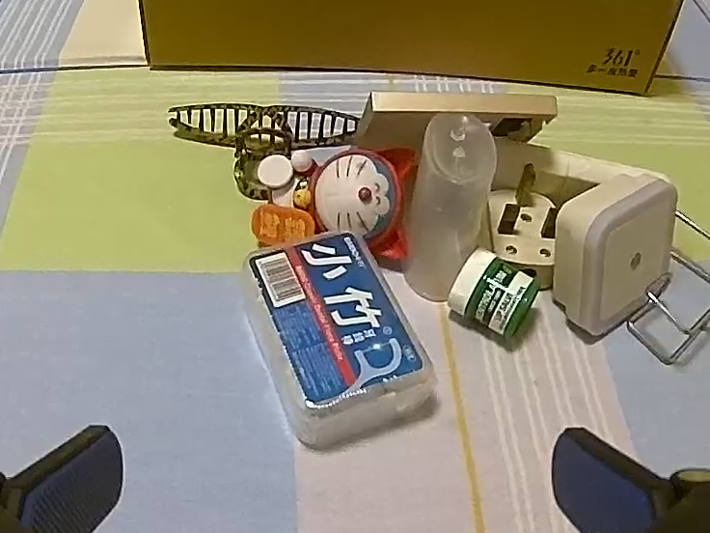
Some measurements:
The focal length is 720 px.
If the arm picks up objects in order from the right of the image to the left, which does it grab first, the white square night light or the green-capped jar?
the white square night light

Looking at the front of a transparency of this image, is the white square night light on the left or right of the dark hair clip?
right

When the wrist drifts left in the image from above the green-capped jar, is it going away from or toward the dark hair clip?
toward

